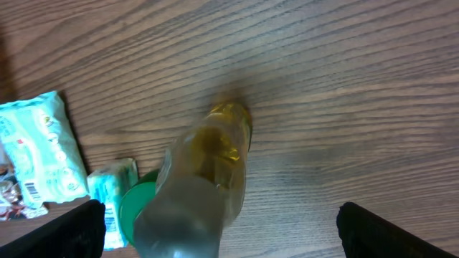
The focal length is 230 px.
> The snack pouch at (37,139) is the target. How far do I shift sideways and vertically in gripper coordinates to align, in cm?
left: 19.4 centimetres, down: 3.7 centimetres
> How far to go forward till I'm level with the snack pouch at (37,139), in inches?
5.3 inches
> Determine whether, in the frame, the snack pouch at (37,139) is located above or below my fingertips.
above
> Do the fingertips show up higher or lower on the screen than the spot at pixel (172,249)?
higher
